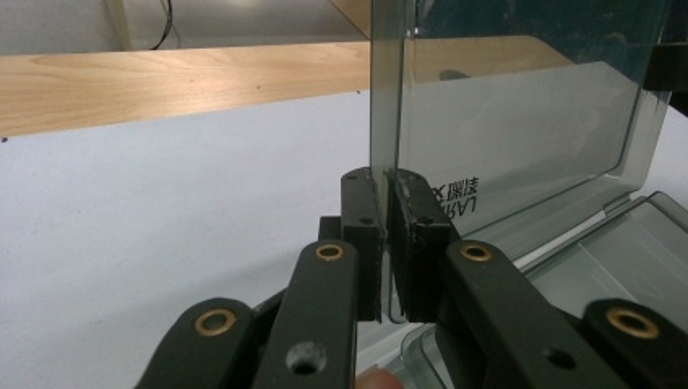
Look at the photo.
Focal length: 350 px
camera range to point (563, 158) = 17.5 cm
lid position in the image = (520, 130)
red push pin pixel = No red push pin visible
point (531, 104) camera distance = 15.3 cm
